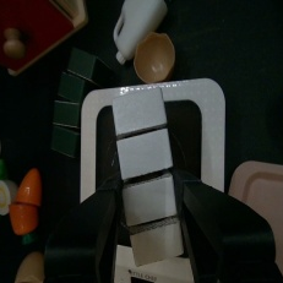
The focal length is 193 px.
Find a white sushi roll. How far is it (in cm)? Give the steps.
Pixel: (143, 159)
Edge pixels: (119, 160), (169, 147)
Apparent size = sqrt((169 - 119)^2 + (160 - 147)^2) = 52 px
True size ≈ 3.4 cm
Distance from the camera = focal length * true size / apparent size = 193 * 3.4 / 52 = 12.6 cm
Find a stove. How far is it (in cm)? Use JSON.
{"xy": [98, 147], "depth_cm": 23.1}
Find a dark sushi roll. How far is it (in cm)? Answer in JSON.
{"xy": [69, 104], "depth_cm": 24.5}
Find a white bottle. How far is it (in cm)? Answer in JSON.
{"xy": [140, 22], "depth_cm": 21.2}
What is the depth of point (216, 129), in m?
0.184
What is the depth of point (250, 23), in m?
0.197
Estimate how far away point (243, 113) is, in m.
0.198
